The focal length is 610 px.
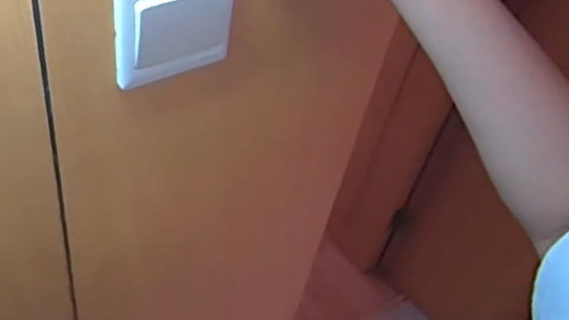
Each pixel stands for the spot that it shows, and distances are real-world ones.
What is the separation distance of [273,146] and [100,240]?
0.194 m

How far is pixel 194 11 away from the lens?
39.3 cm

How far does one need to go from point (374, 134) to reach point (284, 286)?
0.924 metres

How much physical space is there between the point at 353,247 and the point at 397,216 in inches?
7.21

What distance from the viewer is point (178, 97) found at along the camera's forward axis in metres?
0.454

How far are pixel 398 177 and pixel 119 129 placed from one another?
1322 millimetres

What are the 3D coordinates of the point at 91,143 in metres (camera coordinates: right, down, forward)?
(-0.140, -0.012, 0.429)

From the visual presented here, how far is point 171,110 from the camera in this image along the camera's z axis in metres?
0.459

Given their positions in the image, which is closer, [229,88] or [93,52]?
[93,52]

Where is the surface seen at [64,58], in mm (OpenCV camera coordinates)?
(-135, -63, 360)

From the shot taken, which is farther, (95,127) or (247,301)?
(247,301)

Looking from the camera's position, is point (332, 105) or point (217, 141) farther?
point (332, 105)

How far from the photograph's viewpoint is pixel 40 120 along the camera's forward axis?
376 millimetres

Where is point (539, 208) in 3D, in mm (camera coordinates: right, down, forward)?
(170, 32, 433)

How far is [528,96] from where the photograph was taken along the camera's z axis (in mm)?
404

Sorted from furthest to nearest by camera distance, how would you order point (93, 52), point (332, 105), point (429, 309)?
point (429, 309) > point (332, 105) > point (93, 52)

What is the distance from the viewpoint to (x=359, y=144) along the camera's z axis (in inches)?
66.16

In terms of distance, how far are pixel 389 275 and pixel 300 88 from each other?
1.394m

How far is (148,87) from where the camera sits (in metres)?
0.424

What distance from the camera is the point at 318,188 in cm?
70.2

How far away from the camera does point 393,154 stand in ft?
5.428

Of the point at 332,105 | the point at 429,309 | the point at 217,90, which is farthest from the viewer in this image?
the point at 429,309

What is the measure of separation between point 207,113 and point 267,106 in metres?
0.070
